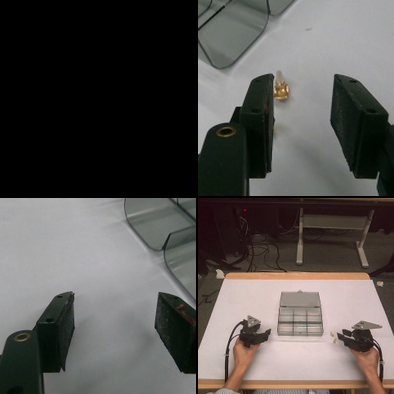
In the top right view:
### How far away from the viewer does point (292, 128) sit?
143 mm

### How far is point (280, 192) to point (218, 45)?
93 mm

### What's the distance to point (275, 183) from the camera position?
128 mm

### Compute the norm of the vector from point (292, 128) to point (220, 23).
75 mm

### From the viewpoint of this shot, is point (271, 51) under 200 mm away?
yes

